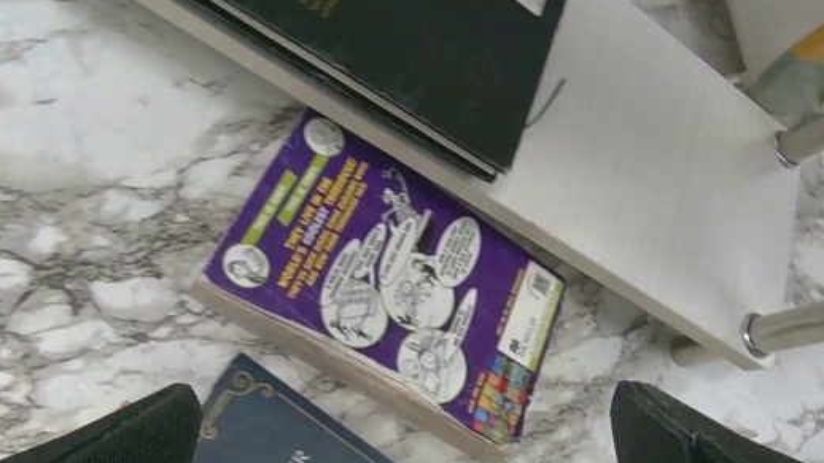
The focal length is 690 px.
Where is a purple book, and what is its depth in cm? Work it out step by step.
Position in the image: (368, 263)
Opposite edges: (249, 200), (538, 368)
Size in pixels = √((538 - 249)² + (368 - 200)²) = 334 px
Actual size ≈ 19.2 cm
Depth = focal length · actual size / size in pixels = 690 · 19.2 / 334 = 39.7 cm
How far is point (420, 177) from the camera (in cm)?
41.4
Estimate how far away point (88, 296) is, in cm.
33.4
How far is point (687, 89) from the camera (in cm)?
48.1
